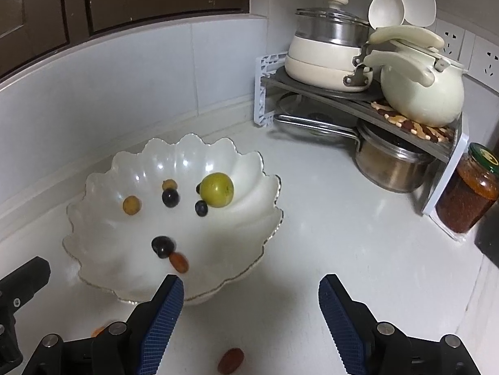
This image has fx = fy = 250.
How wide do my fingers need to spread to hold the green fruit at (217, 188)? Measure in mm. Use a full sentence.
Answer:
To grasp the green fruit at (217, 188), the gripper must open about 47 millimeters.
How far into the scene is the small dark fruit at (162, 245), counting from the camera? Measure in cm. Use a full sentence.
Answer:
The distance from the camera to the small dark fruit at (162, 245) is 28.7 centimeters.
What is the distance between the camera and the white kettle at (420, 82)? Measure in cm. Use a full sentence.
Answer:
The white kettle at (420, 82) is at a depth of 23.7 centimeters.
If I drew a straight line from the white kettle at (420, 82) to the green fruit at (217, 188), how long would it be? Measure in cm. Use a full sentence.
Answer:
The vector from the white kettle at (420, 82) to the green fruit at (217, 188) has a length of 31.0 centimeters.
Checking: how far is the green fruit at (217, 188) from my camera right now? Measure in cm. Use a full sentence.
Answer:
Relative to the camera, the green fruit at (217, 188) sits at a depth of 33.4 centimeters.
